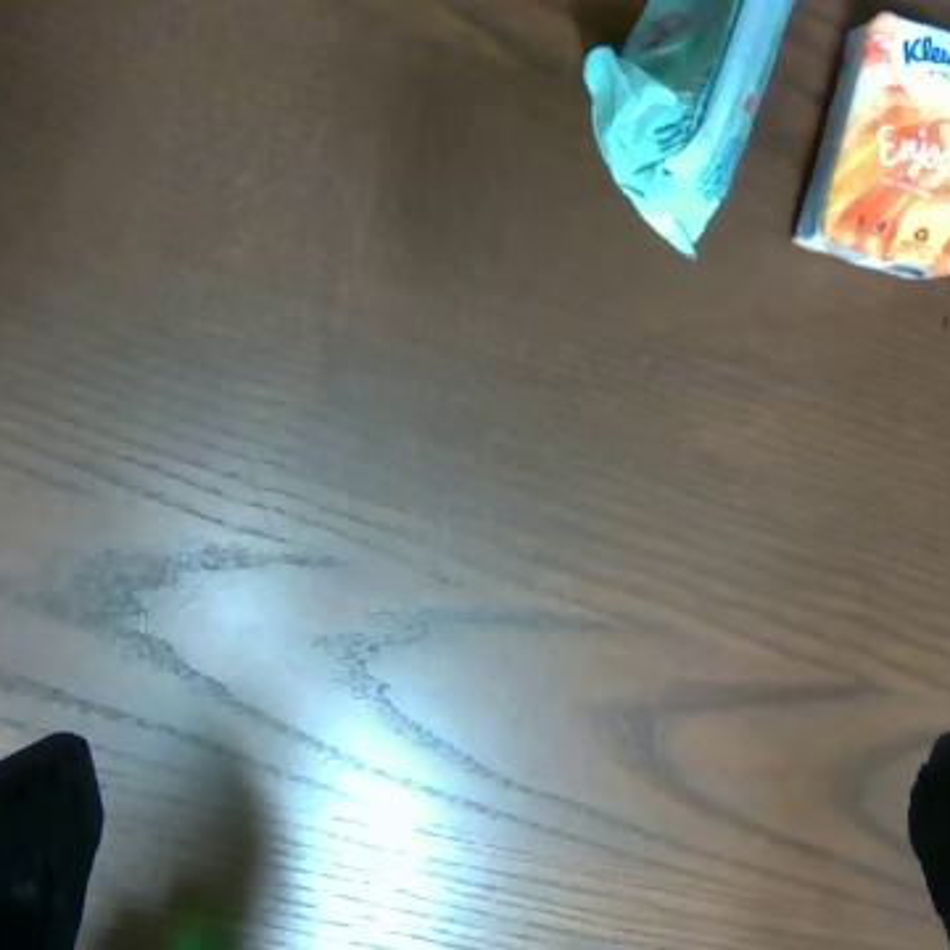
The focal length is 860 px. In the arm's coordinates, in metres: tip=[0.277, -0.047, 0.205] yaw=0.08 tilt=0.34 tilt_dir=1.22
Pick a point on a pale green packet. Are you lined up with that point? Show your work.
Pale green packet: at (682, 83)
Where the gripper would land: (413, 483)
Error right in the image: about 0.082 m
Error up in the image: about 0.131 m
Image right, in the arm's axes = (cos(yaw), sin(yaw)) = (cos(0.08), sin(0.08)) = (0.997, 0.080)
Image up, in the arm's axes = (-sin(yaw), cos(yaw)) = (-0.080, 0.997)
Move = error right * image right + error up * image up = 0.082 * (0.997, 0.080) + 0.131 * (-0.080, 0.997) = (0.071, 0.137) m
Goal = tip + move = (0.277, -0.047) + (0.071, 0.137) = (0.348, 0.090) m
Distance to move = sqrt(0.071^2 + 0.137^2) = 0.154 m
Lined up (within 0.02 m)? 0.154 >= 0.02, so no
